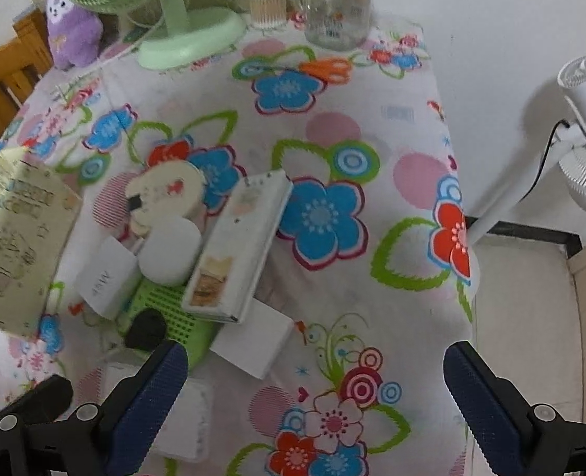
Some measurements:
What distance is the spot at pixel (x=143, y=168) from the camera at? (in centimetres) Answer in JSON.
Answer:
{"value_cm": 30.1}
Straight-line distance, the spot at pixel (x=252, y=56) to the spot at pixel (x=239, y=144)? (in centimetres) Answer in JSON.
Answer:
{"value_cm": 16.8}
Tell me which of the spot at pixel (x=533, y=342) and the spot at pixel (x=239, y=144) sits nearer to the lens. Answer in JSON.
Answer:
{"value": "spot at pixel (x=239, y=144)"}
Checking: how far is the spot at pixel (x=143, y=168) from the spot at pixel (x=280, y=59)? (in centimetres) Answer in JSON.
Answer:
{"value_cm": 22.0}
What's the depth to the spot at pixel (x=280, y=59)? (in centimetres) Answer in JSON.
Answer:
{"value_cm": 37.0}
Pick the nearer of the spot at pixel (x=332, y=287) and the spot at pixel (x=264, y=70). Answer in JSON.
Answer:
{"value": "spot at pixel (x=332, y=287)"}
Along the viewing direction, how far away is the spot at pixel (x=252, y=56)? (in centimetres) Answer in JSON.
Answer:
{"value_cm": 37.8}
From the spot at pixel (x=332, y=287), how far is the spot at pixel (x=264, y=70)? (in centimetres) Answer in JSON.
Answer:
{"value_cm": 28.4}
